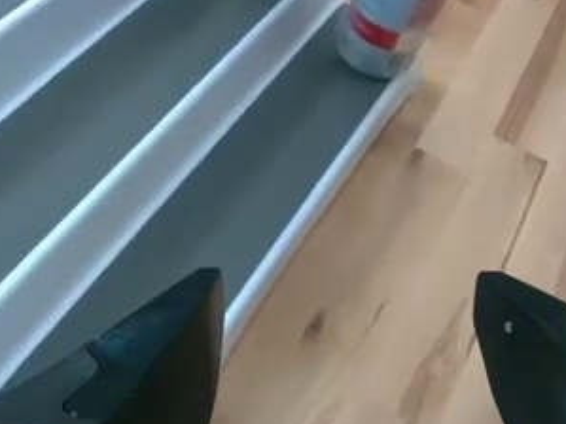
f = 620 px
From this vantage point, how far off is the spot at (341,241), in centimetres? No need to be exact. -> I'd say 38 cm.
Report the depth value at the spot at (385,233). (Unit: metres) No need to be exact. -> It's about 0.39 m away.
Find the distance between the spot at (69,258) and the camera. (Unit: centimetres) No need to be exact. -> The spot at (69,258) sits about 29 cm away.
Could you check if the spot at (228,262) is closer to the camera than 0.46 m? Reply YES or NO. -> YES
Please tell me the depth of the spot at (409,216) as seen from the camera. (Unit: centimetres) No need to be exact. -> Around 40 cm.
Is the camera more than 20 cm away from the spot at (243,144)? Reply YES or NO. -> YES
